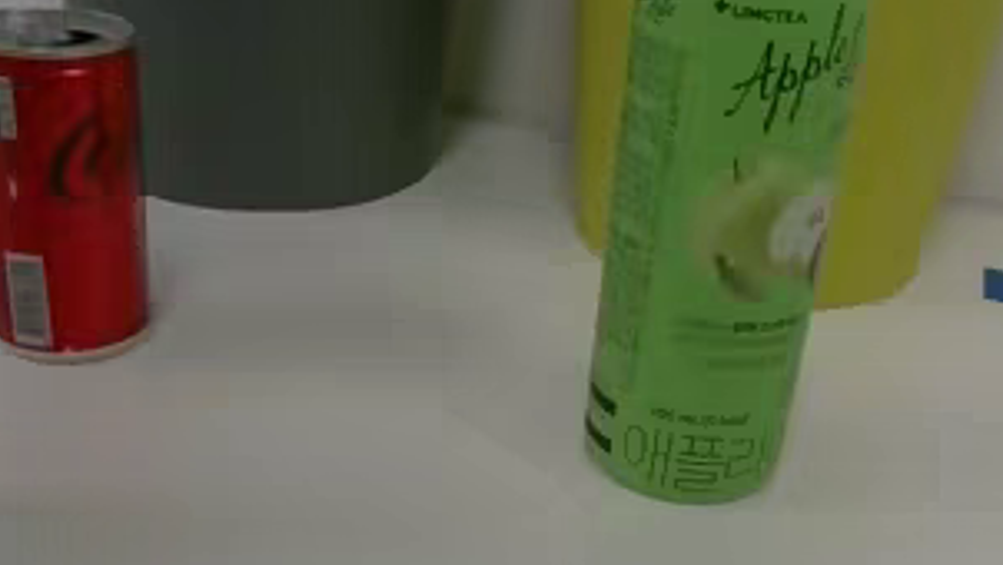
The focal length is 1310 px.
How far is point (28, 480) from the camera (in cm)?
37.5
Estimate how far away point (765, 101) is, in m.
0.334
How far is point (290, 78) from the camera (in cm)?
54.0
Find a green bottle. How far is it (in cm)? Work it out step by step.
Location: (748, 21)
Edges: (625, 112), (846, 138)
Apparent size = sqrt((846 - 625)^2 + (138 - 112)^2) = 223 px
True size ≈ 6.0 cm
Distance from the camera = focal length * true size / apparent size = 1310 * 6.0 / 223 = 35.2 cm
